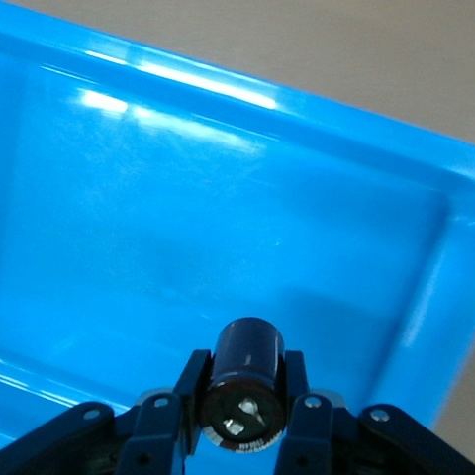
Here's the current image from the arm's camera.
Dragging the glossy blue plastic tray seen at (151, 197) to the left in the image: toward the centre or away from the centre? away from the centre
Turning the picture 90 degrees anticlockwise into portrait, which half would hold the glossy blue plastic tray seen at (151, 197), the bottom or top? bottom
